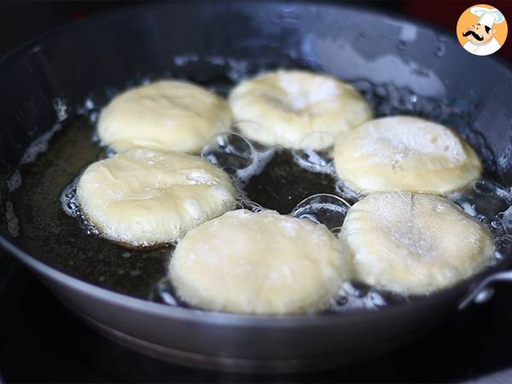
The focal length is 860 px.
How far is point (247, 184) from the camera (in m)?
0.436
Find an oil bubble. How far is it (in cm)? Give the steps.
Location: (322, 210)
Opposite edges: (293, 208), (347, 212)
Size in the image = sqrt((347 - 293)^2 + (212 - 208)^2) = 54 px
Physical size: about 2.6 cm
Distance = focal length * physical size / size in the image = 860 * 2.6 / 54 = 41.4 cm
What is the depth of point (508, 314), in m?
0.397
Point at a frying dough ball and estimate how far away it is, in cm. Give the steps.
Location: (259, 264)
Opposite edges: (169, 266), (348, 264)
Size in the image = sqrt((348 - 169)^2 + (266 - 264)^2) = 179 px
Physical size: about 7.7 cm
Distance = focal length * physical size / size in the image = 860 * 7.7 / 179 = 37.0 cm
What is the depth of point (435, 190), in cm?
42.5
